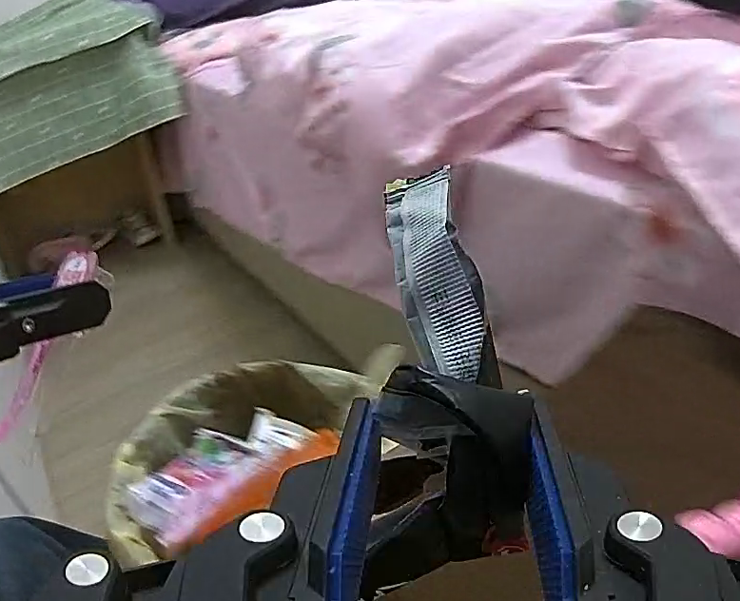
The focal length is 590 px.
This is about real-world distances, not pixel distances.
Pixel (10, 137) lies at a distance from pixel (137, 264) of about 0.58 m.
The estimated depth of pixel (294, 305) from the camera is 1.34 m.
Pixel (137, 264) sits 1.78 m from the camera.
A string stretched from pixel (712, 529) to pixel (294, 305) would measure 1.14 m.
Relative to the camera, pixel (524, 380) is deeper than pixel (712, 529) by 0.45 m.
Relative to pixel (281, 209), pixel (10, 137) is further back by 0.23 m.
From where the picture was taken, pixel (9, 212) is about 1.73 m away.
